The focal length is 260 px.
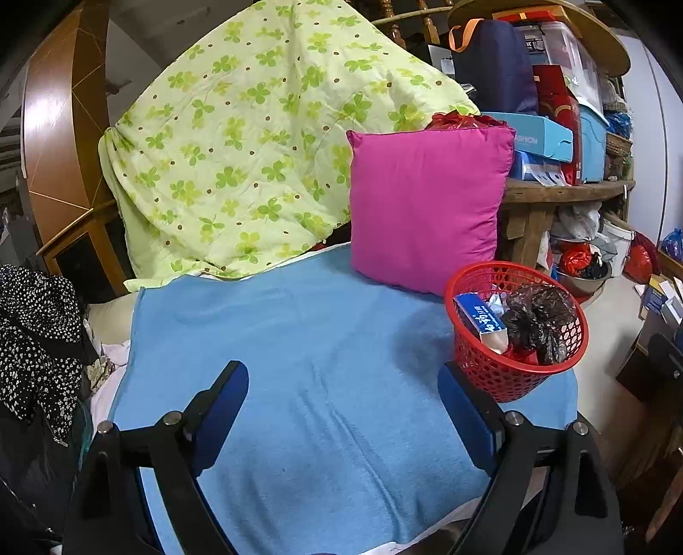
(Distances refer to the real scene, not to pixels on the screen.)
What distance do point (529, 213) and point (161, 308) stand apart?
1.065 m

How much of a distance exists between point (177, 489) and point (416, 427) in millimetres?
352

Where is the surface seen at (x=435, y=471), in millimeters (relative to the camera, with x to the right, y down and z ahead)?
(125, 238, 271)

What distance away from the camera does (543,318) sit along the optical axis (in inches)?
10.74

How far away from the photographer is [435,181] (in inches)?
17.14

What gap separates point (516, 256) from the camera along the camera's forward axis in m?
0.621

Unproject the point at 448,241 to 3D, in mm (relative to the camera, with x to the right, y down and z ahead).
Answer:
(202, -94, 453)

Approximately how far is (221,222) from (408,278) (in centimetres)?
76.0

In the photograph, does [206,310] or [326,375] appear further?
[206,310]

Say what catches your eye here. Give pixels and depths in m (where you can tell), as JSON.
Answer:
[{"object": "red mesh basket", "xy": [490, 366]}, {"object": "blue-and-white carton", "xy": [480, 318], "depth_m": 0.305}, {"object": "pink cushion", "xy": [427, 205], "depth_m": 0.459}, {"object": "green clover quilt", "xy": [255, 154], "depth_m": 0.932}, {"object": "blue towel", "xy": [307, 366], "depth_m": 0.455}, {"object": "crumpled black plastic bag", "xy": [535, 320], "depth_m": 0.266}]

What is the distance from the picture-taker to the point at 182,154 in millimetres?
824

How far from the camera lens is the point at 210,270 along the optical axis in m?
0.801

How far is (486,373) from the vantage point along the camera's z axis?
29.8 centimetres

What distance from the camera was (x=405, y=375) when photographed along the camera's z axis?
407 millimetres

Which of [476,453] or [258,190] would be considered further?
[258,190]

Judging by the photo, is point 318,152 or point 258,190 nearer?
point 318,152

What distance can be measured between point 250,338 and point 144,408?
303mm

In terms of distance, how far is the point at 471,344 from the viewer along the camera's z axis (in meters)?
0.279
